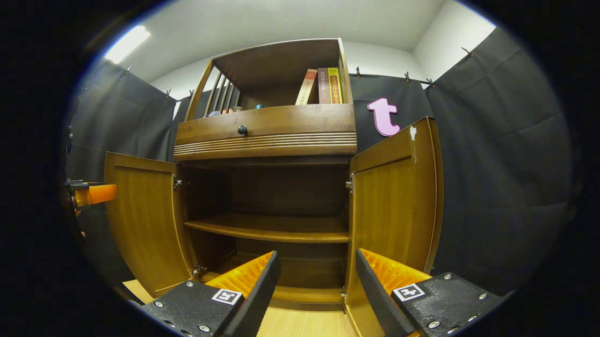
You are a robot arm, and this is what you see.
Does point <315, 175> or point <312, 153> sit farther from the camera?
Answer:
point <315, 175>
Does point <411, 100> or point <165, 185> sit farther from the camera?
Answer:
point <411, 100>
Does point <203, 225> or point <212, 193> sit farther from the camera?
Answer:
point <212, 193>
